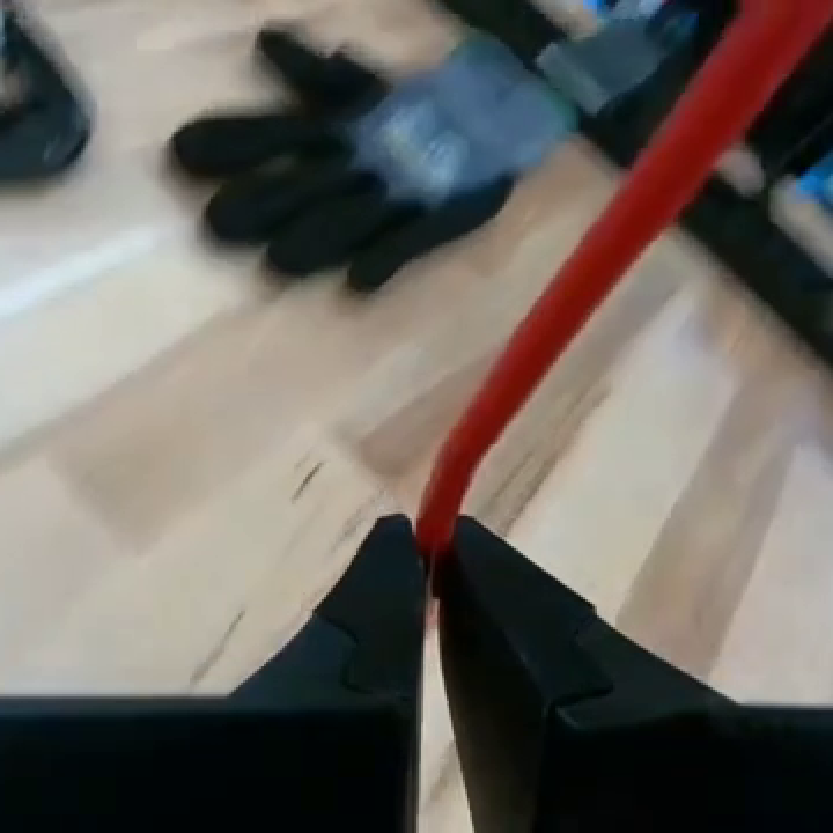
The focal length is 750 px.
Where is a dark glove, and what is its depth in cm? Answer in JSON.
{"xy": [366, 172], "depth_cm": 32.2}
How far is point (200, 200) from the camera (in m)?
0.301
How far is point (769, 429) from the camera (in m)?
0.388
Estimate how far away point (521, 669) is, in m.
0.064
